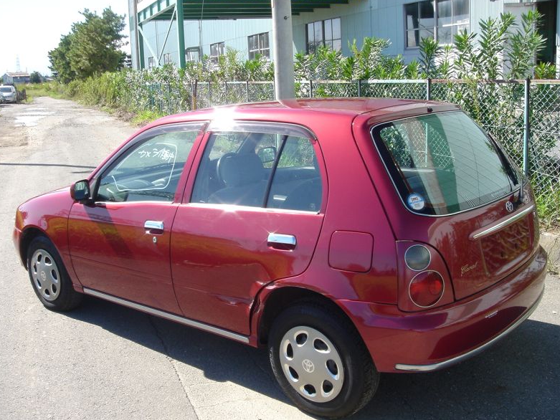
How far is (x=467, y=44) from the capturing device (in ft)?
25.7

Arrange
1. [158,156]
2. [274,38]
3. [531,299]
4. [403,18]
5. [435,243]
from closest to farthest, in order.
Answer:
[435,243] → [531,299] → [158,156] → [274,38] → [403,18]

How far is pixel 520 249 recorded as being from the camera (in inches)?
150

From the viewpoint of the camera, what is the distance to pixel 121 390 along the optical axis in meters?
4.12

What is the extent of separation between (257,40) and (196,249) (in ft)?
81.7

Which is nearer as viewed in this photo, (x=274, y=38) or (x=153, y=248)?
(x=153, y=248)

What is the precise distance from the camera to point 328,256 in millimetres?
3358

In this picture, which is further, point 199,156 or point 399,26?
point 399,26

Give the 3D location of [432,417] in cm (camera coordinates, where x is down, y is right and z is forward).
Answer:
(117, 86, 362)

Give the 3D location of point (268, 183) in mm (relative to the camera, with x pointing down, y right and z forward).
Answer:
(-156, -69, 3838)

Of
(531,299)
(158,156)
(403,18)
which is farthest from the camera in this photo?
(403,18)

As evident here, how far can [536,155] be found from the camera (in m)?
6.97

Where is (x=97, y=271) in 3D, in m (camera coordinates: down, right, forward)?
(0.46, -1.38, 4.85)

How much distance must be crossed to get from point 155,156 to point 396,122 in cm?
212

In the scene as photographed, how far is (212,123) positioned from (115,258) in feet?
4.11

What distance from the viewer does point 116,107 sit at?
33.7 m

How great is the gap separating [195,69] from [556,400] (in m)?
15.5

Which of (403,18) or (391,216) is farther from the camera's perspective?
(403,18)

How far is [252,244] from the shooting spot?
370 cm

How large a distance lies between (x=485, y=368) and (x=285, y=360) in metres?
1.39

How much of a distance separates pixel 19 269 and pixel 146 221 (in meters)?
3.19

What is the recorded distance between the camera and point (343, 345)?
3.38 m

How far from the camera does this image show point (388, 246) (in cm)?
319
